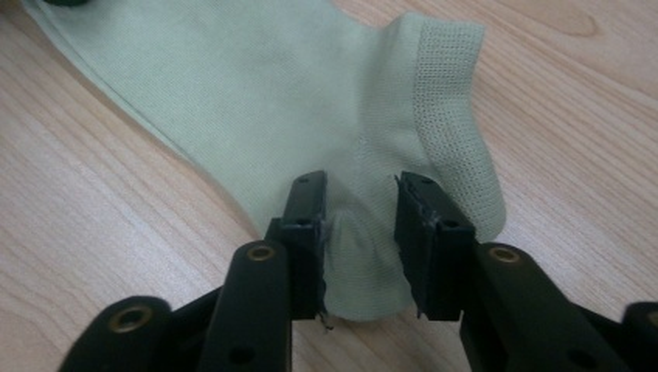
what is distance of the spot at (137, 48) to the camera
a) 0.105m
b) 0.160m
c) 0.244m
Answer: a) 0.105m
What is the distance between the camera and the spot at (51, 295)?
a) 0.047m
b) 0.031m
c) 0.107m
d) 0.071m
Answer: c) 0.107m
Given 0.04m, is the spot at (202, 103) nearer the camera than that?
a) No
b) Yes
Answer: a) No
